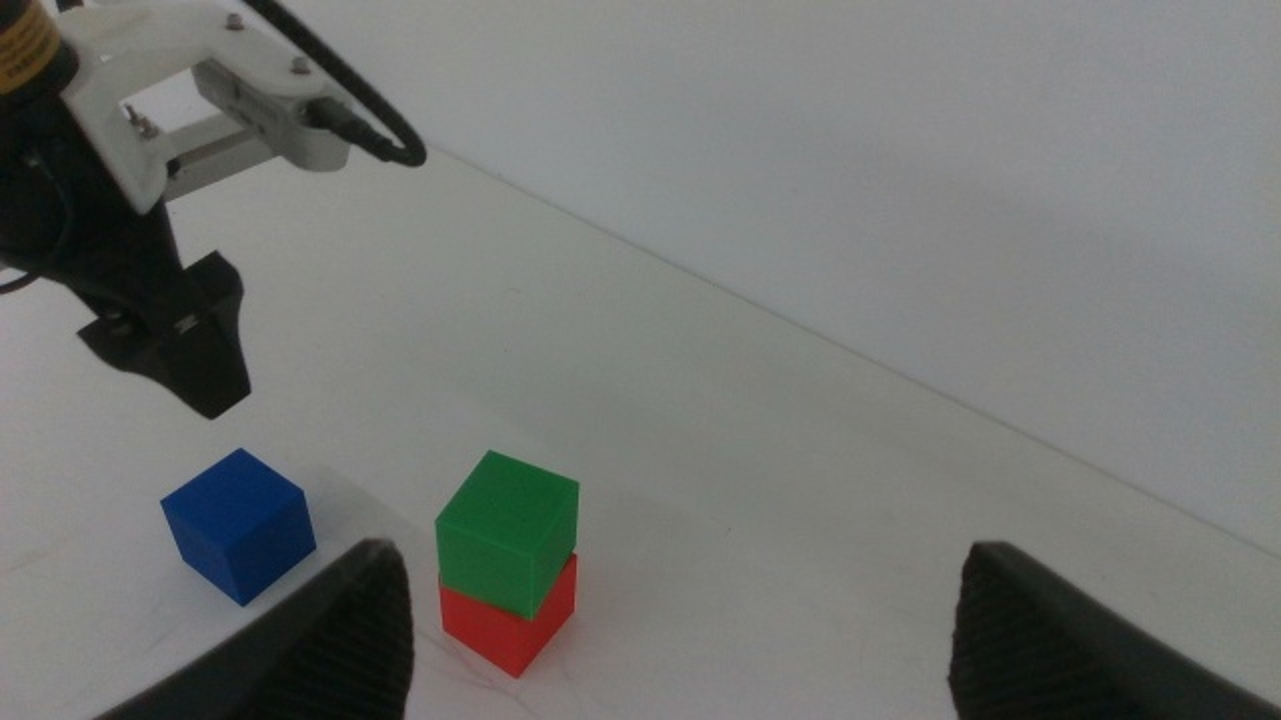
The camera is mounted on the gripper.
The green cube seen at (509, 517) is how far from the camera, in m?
0.420 m.
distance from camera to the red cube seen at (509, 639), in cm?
45.0 cm.
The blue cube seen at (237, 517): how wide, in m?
0.071 m.
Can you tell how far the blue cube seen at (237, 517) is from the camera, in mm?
460 mm.
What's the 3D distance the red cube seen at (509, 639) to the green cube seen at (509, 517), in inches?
2.8 in.
